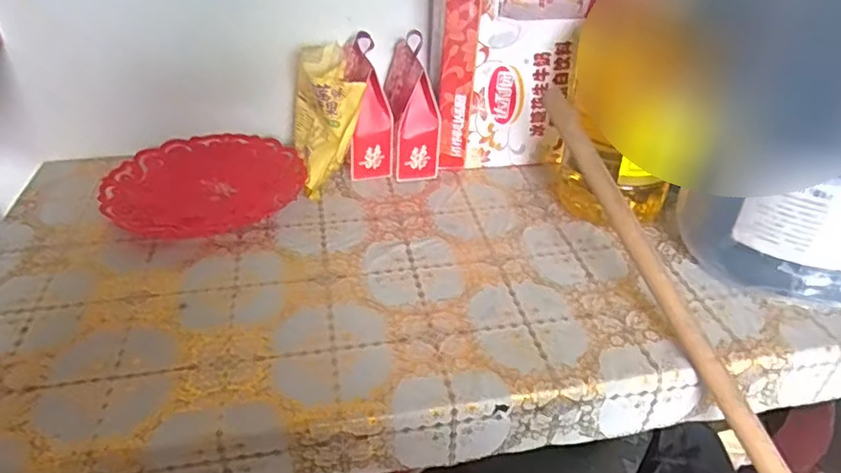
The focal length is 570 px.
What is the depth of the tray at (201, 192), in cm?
91.1
